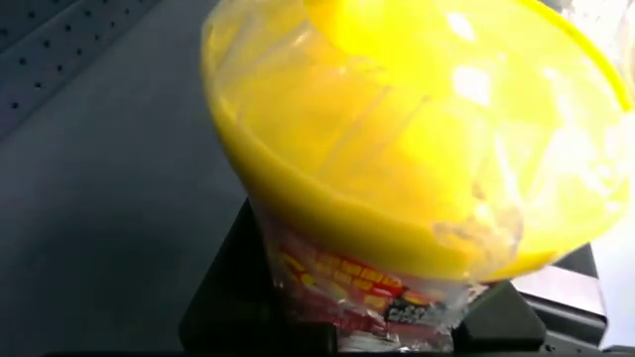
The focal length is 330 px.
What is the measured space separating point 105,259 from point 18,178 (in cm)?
9.5

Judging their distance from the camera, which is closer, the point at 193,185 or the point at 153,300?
the point at 153,300

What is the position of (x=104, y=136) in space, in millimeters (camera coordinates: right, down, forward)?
(-175, -41, 268)

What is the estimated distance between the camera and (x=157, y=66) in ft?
1.075

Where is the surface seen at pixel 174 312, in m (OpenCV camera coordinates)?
(-0.092, 0.082, 0.209)

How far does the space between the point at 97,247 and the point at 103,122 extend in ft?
0.374

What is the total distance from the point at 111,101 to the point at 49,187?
94mm

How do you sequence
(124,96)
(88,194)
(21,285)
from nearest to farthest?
(21,285), (88,194), (124,96)

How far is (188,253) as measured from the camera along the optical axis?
231 mm

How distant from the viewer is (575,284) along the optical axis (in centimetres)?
43.3

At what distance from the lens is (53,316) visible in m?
0.197

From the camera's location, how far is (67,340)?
0.630ft

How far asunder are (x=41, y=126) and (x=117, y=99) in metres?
0.061

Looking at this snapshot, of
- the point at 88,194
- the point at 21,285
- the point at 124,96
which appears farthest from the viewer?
the point at 124,96

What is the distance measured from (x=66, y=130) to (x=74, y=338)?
6.46 inches

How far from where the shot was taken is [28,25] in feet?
0.795

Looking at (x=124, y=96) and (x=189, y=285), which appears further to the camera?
(x=124, y=96)

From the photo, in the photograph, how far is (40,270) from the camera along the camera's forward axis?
0.210 meters

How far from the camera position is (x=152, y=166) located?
0.263 m

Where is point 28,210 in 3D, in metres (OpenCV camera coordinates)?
(-0.203, 0.018, 0.228)

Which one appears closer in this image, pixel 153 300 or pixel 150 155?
pixel 153 300

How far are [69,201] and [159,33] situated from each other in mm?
220

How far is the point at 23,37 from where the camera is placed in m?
0.241
